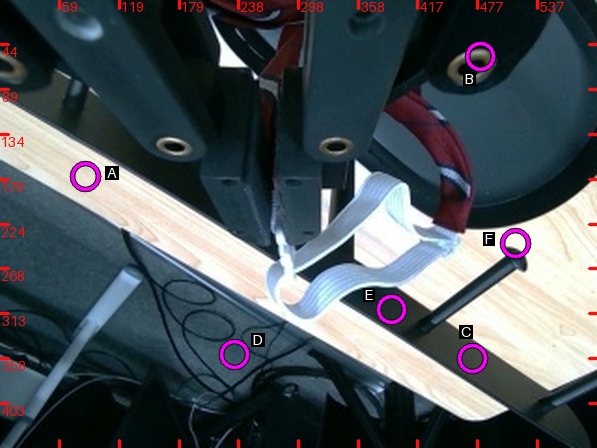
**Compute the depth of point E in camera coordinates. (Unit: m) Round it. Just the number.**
0.14

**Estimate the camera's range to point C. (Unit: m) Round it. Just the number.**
0.15

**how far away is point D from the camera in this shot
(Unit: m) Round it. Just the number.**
1.56

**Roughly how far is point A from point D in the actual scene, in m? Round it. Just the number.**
1.32

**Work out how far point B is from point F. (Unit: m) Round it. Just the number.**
0.33

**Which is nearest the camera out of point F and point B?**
point B

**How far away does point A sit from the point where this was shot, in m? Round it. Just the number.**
0.35

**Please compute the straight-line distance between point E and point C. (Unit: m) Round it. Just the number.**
0.04

